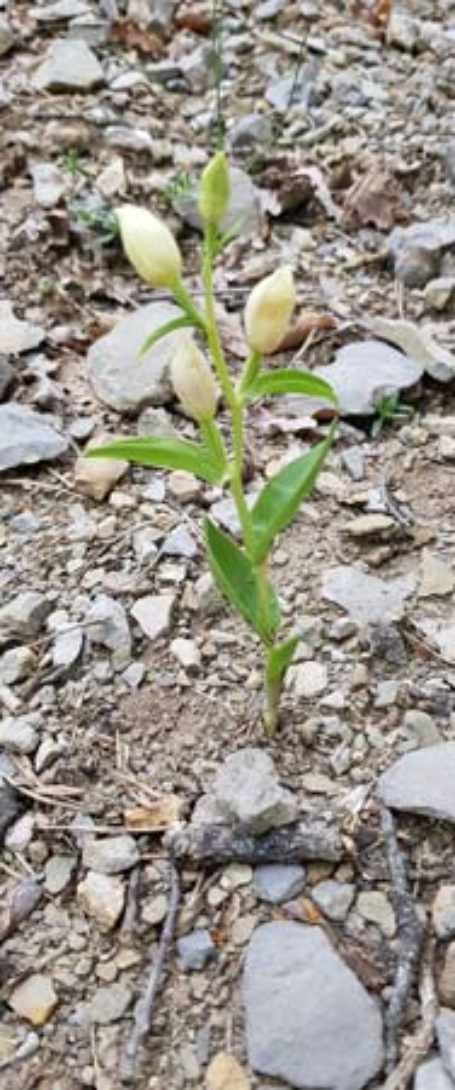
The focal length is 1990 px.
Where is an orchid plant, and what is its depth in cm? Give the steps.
Pixel: (204, 410)
Opposite edges: (209, 163), (277, 725)
Apparent size = sqrt((277 - 209)**2 + (725 - 163)**2) = 566 px
Physical size ~ 15.1 cm
Depth = focal length * physical size / apparent size = 1990 * 15.1 / 566 = 53.1 cm
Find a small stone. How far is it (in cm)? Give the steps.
Pixel: (252, 793)
Opposite edges: (228, 756), (277, 827)
Apparent size = sqrt((277 - 228)**2 + (827 - 756)**2) = 86 px
Physical size ~ 2.4 cm
Depth = focal length * physical size / apparent size = 1990 * 2.4 / 86 = 55.5 cm
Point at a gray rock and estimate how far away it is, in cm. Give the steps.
Pixel: (127, 366)
Opposite edges: (112, 408), (158, 303)
Apparent size = sqrt((158 - 112)**2 + (408 - 303)**2) = 115 px
Physical size ~ 4.1 cm
Depth = focal length * physical size / apparent size = 1990 * 4.1 / 115 = 70.9 cm
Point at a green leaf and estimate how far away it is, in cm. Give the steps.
Pixel: (160, 456)
Opposite edges: (85, 451), (219, 466)
Apparent size = sqrt((219 - 85)**2 + (466 - 451)**2) = 135 px
Physical size ~ 3.6 cm
Depth = focal length * physical size / apparent size = 1990 * 3.6 / 135 = 53.1 cm
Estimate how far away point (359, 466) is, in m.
0.69
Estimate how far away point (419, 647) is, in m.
0.61
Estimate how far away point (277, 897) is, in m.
0.54
